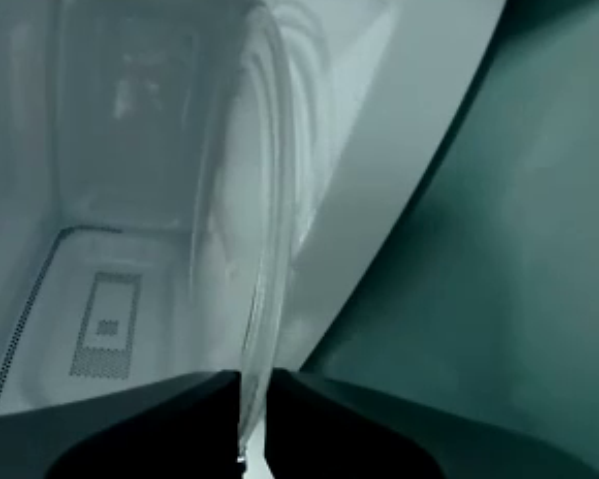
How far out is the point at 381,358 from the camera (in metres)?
0.12

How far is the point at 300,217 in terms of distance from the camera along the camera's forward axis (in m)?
0.11

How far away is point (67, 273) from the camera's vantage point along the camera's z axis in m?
0.29

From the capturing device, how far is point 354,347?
0.13 m

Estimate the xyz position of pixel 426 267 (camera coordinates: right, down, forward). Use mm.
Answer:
(41, 9, 100)

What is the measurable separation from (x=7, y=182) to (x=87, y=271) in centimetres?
13.7

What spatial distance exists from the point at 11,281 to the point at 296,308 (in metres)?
0.29

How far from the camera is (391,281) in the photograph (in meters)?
0.12

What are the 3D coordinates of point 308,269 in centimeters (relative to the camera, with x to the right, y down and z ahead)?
(0.3, 1.0, 10.9)

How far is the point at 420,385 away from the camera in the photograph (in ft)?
0.33

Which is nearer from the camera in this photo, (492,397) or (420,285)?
(492,397)

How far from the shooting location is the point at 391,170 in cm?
8.4

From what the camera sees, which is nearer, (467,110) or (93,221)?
(467,110)

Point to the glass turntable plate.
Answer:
(263,201)

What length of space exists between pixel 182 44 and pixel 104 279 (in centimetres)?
26.7

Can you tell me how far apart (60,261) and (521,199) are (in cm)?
39.5

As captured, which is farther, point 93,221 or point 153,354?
point 93,221

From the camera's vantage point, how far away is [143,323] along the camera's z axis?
0.30 m
